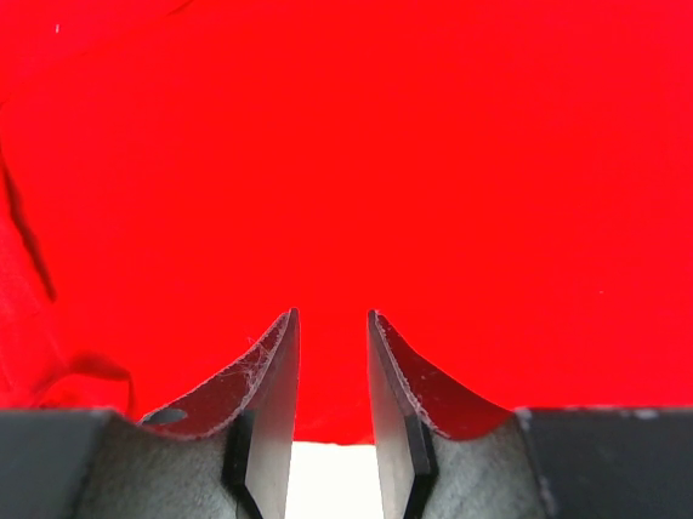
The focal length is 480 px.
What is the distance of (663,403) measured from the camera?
0.687 feet

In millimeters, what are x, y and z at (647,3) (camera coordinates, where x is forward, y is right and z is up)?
(173, 110, 94)

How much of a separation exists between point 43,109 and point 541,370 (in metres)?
0.317

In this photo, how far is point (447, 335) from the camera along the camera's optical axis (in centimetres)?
23.4

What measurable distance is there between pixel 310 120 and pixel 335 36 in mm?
39

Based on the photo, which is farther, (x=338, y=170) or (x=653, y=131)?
(x=338, y=170)

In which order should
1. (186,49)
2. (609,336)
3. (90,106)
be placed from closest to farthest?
(609,336) → (186,49) → (90,106)

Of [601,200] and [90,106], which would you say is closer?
[601,200]

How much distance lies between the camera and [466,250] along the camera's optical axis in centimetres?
22.0

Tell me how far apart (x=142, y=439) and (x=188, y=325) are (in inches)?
10.32

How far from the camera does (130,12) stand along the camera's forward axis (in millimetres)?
243

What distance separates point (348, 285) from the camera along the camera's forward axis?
0.245 meters

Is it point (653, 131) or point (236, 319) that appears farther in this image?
point (236, 319)

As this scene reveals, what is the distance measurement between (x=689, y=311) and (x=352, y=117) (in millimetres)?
166

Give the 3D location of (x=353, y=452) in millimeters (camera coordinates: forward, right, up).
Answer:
(274, 4, -112)

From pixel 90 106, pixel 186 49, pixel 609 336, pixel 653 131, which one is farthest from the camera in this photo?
pixel 90 106

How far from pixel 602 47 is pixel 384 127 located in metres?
0.091

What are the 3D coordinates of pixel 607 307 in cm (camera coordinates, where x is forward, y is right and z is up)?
(20.7, 11.3, -2.1)

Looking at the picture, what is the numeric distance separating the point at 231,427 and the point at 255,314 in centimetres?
20.8

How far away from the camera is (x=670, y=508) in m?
0.030

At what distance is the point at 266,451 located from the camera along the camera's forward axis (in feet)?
0.264

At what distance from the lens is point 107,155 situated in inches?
10.81

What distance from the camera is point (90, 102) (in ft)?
0.879
